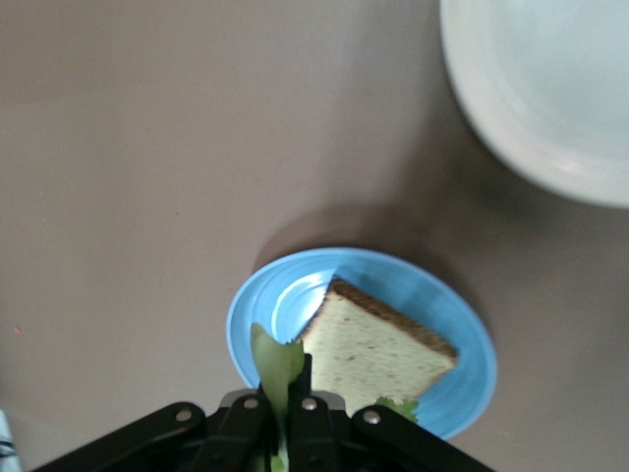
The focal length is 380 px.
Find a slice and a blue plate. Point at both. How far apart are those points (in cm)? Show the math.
Slice: at (371, 353), depth ≈ 26.9 cm
Blue plate: at (280, 297), depth ≈ 29.0 cm
Offset across the image ≈ 7.6 cm
Depth offset = 29.0 - 26.9 = 2.1 cm
Total distance = √(offset across the image² + depth offset²) = √(7.6² + 2.1²) = 7.9 cm
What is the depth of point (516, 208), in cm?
22.0
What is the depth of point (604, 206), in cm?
20.7
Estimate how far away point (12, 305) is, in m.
0.406
